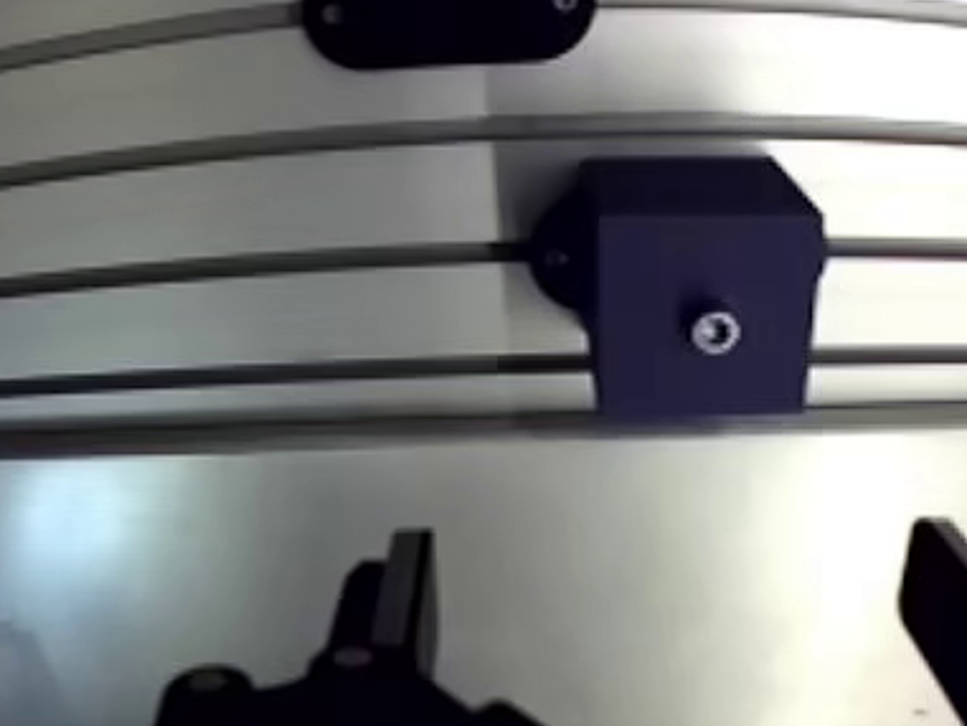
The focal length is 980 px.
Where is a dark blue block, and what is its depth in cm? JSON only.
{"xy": [689, 280], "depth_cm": 31.1}
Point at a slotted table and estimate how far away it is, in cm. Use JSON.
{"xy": [67, 227], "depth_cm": 37.2}
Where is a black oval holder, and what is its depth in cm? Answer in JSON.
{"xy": [445, 1], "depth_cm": 31.9}
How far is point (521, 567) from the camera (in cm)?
45.5
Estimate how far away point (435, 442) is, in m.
0.416
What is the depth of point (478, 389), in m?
0.414
